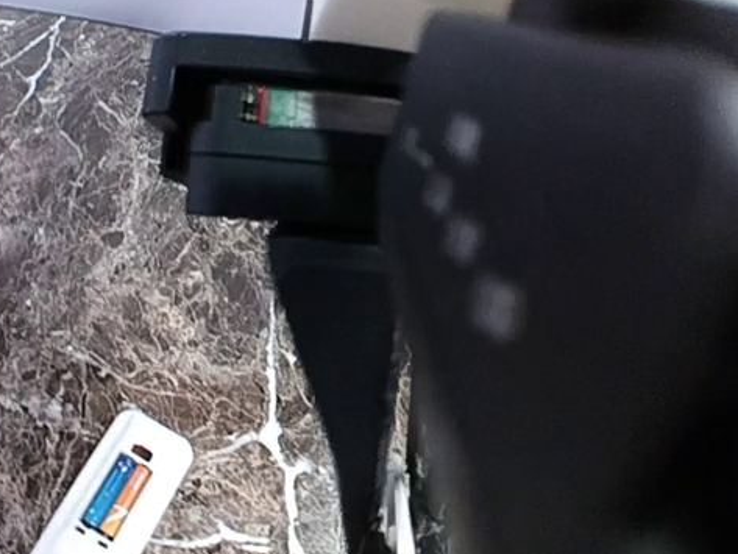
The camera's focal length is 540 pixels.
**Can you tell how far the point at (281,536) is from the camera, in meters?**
about 0.278 m

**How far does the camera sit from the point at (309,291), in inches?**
about 3.1 in

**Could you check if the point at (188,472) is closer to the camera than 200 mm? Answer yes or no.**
no

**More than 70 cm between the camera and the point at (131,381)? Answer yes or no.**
no

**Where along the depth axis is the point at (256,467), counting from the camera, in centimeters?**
about 29.8 cm

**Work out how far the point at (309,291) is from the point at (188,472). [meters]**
about 0.248 m

